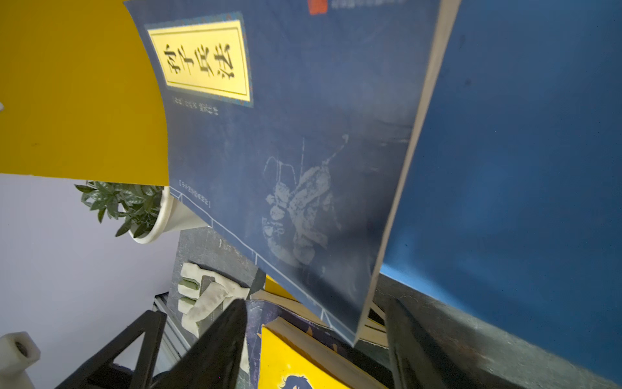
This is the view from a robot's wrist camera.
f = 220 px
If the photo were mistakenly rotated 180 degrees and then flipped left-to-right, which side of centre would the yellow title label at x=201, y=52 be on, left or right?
left
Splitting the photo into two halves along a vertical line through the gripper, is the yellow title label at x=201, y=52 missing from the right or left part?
right
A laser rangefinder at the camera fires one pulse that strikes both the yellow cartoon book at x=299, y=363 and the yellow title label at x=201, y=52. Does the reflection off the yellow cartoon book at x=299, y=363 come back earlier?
no
